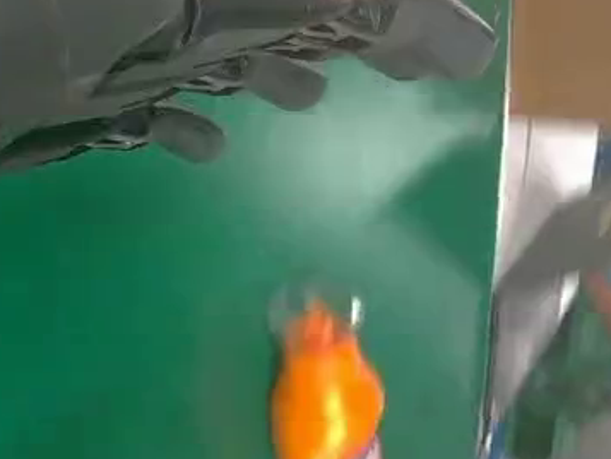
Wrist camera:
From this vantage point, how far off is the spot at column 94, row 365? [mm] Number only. 366
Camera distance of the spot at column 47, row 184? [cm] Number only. 32.8
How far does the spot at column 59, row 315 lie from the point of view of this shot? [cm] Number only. 34.3
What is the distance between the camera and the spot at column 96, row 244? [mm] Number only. 358
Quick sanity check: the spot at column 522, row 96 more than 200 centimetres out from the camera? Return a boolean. false
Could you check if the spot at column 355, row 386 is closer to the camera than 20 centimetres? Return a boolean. false
